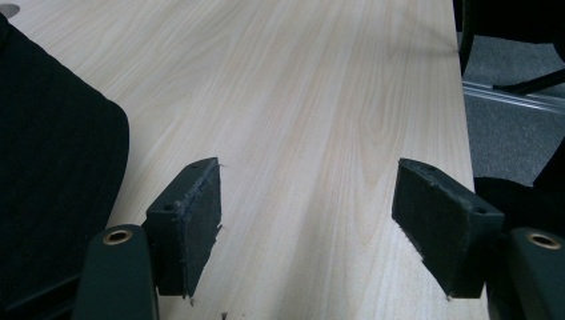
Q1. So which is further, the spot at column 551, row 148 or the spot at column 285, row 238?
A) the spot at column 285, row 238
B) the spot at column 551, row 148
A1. B

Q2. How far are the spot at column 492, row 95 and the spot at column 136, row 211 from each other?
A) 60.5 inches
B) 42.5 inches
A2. A

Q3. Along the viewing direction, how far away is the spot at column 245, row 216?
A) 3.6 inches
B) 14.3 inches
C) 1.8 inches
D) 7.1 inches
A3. D

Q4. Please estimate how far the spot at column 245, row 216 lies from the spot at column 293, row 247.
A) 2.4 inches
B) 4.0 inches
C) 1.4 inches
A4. C

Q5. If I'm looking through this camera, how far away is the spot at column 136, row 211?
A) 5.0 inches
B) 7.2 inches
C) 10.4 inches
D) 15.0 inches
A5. B

